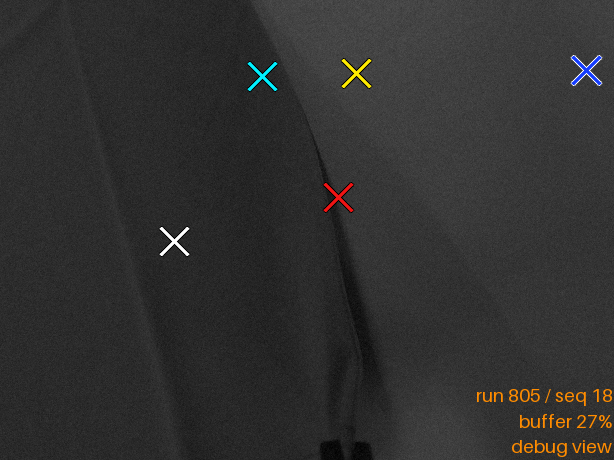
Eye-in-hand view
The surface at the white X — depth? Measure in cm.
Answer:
24.3 centimetres.
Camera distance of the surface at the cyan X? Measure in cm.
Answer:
23.7 centimetres.
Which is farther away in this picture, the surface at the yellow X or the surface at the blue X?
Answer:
The surface at the yellow X.
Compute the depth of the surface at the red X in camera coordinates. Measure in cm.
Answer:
21.5 centimetres.
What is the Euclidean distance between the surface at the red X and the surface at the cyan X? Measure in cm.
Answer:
8.0 centimetres.
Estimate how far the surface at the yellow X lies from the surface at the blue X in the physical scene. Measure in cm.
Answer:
10.0 centimetres.
